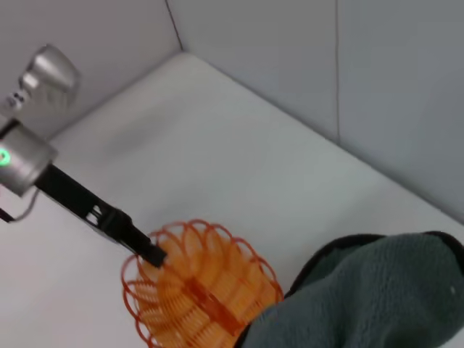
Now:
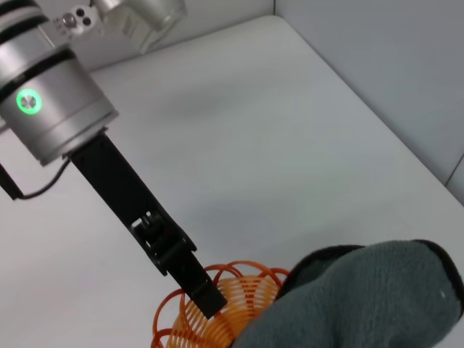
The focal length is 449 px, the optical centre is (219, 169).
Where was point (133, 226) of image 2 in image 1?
[87, 219]
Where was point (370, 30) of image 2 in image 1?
[247, 44]
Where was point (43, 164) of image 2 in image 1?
[20, 196]
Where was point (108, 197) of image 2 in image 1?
[66, 204]
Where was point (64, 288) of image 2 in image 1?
[67, 301]
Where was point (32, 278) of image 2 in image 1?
[41, 301]
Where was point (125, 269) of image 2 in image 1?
[109, 273]
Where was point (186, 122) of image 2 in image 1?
[131, 153]
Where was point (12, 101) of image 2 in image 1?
out of view
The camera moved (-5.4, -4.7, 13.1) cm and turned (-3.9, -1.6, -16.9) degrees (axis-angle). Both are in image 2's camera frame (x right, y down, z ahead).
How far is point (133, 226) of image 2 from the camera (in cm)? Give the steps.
Match in image 1: (87, 219)
Lens distortion: small
Corrected for the turn = (87, 219) rotated by (3.9, 1.6, 16.9) degrees = (96, 150)
Disparity in y = 150 − 226 = -76 px
Pixels from centre = 150 − 169 = -19 px
Depth = (focal length × move down − pixels from centre × move ahead) / disparity = (449 × (-4.7) − (-19) × 13.1) / (-76) = (-2110.3 − (-248.9)) / (-76) = -1861.4 / (-76) = 24.5 cm
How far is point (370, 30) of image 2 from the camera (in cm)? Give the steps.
Match in image 1: (247, 44)
Lens distortion: small
Corrected for the turn = (247, 44) rotated by (3.9, 1.6, 16.9) degrees = (301, 26)
Disparity in x = 301 − 370 = -69 px
Pixels from centre = 301 − 219 = 82 px
Depth = (focal length × move right − pixels from centre × move ahead) / disparity = (449 × (-5.4) − 82 × 13.1) / (-69) = (-2424.6 − 1074.2) / (-69) = -3498.8 / (-69) = 50.7 cm
